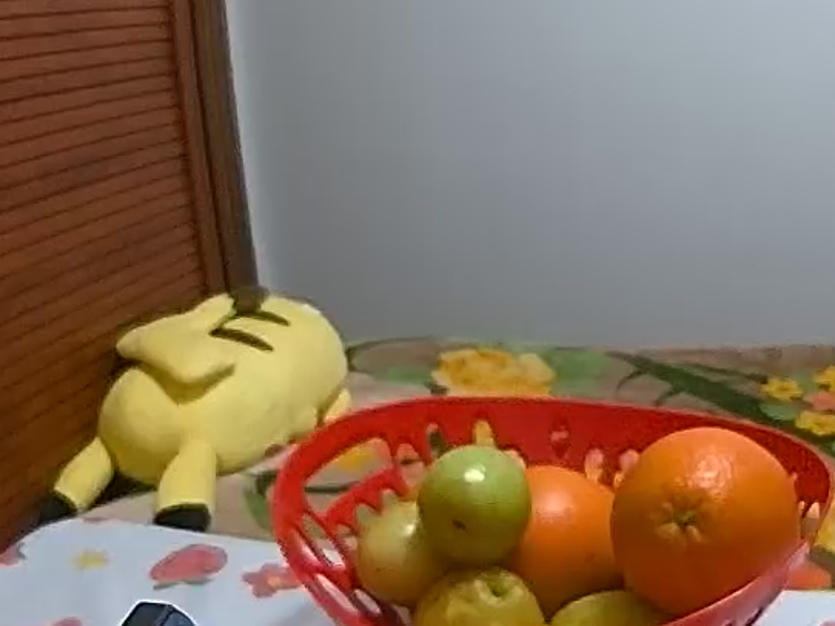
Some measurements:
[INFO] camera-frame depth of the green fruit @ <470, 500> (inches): 15.4
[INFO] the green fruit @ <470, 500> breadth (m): 0.047
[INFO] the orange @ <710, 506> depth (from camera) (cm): 34.1
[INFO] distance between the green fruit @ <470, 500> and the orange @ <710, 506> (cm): 10.3
